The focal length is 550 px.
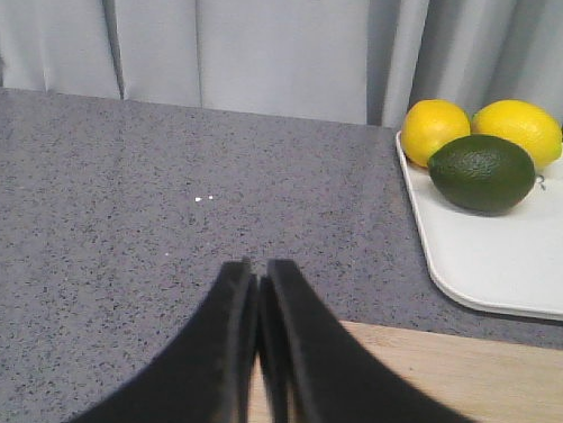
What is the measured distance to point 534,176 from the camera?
1.563 ft

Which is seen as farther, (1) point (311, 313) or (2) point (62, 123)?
(2) point (62, 123)

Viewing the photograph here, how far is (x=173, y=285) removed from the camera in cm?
39.0

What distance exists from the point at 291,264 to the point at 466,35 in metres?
0.551

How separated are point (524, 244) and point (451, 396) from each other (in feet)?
0.639

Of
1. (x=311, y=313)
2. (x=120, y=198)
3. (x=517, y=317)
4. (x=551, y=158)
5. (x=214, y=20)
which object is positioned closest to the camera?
(x=311, y=313)

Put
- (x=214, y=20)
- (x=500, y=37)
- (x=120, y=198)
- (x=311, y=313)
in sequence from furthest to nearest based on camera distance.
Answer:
(x=500, y=37) > (x=214, y=20) > (x=120, y=198) > (x=311, y=313)

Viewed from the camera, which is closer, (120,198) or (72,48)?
(120,198)

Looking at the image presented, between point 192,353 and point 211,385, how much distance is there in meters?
0.010

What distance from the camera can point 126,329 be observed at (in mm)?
354

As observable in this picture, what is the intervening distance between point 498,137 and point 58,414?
39.4 centimetres

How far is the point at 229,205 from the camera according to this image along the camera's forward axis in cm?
47.6

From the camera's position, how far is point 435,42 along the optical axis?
0.614m

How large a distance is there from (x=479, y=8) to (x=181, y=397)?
59.8 cm

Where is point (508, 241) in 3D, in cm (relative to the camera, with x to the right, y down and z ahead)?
(18.7, 2.4, 46.9)

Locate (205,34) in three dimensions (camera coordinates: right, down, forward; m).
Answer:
(-0.082, -0.191, 0.579)

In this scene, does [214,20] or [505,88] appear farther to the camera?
[505,88]

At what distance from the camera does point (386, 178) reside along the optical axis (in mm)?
538

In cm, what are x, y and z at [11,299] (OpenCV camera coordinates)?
(-17.8, 5.8, 36.4)

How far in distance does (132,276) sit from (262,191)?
151 mm

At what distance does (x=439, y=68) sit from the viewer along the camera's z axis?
62.6 cm

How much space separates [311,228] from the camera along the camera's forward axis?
46.0 cm

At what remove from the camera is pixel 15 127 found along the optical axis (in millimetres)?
545
